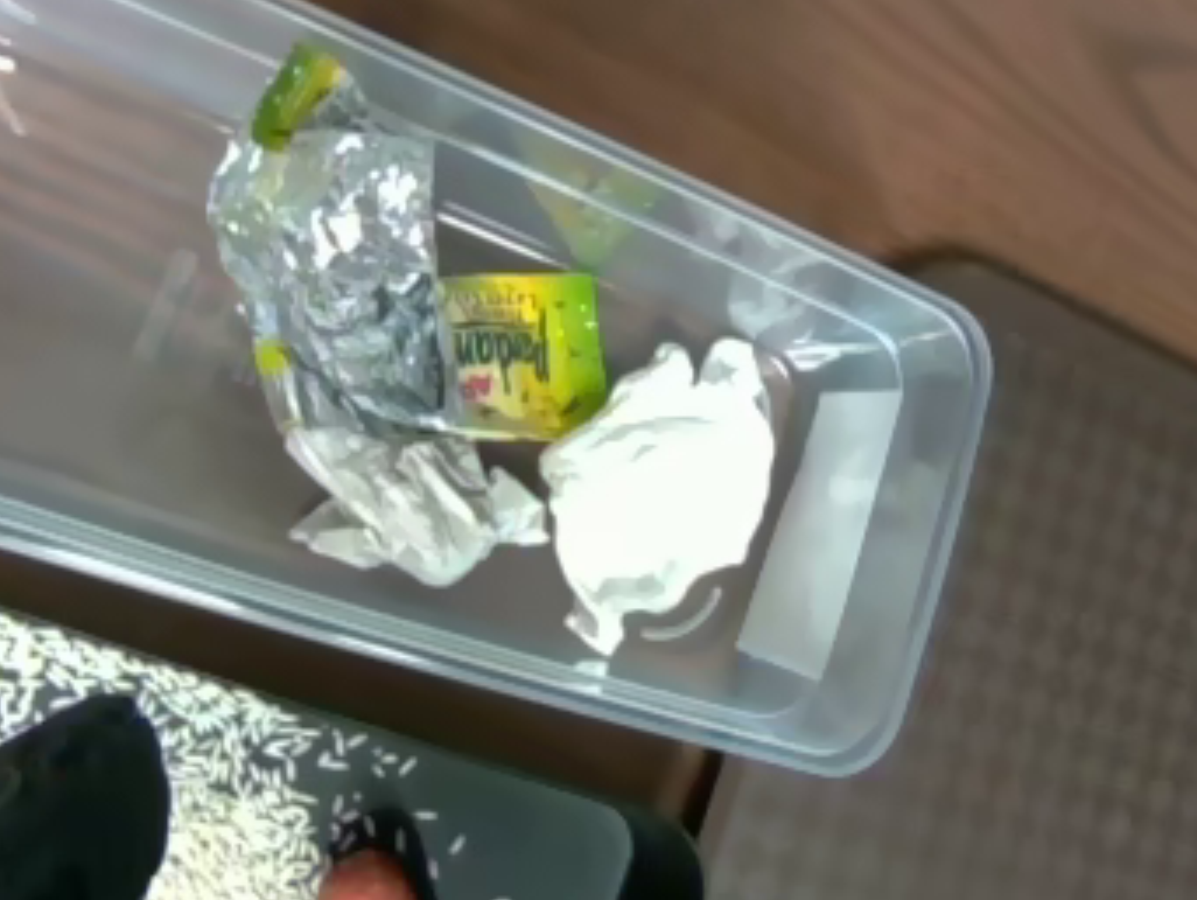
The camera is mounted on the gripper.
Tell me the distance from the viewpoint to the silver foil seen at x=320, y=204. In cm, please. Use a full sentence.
The estimated depth of the silver foil seen at x=320, y=204 from the camera is 27.5 cm.
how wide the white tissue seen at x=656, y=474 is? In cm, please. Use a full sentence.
A grasp on the white tissue seen at x=656, y=474 requires a jaw opening of about 6.0 cm.
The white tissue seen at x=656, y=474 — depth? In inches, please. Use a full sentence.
The estimated depth of the white tissue seen at x=656, y=474 from the camera is 13.9 in.
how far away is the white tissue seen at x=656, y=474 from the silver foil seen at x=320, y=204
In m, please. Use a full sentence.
The Euclidean distance from the silver foil seen at x=320, y=204 to the white tissue seen at x=656, y=474 measures 0.133 m.
